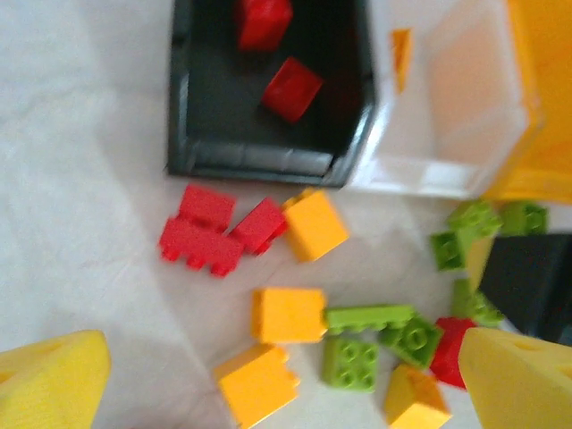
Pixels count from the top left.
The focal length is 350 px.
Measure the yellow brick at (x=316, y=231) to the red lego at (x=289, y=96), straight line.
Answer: 10.1 centimetres
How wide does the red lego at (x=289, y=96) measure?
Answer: 3.2 centimetres
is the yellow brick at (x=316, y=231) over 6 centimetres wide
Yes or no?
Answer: no
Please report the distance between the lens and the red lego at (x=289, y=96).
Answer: 25.4 centimetres
